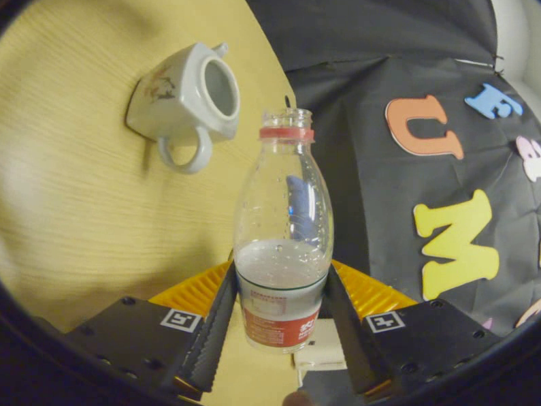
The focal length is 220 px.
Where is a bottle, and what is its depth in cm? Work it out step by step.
Position in the image: (284, 219)
Edge pixels: (234, 229), (333, 232)
Size in the image = √((333 − 234)² + (232 − 229)²) = 99 px
True size ≈ 4.8 cm
Depth = focal length × true size / size in the image = 220 × 4.8 / 99 = 10.7 cm
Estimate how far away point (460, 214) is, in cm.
50.7
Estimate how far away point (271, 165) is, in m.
0.102
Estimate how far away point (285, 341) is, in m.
0.107
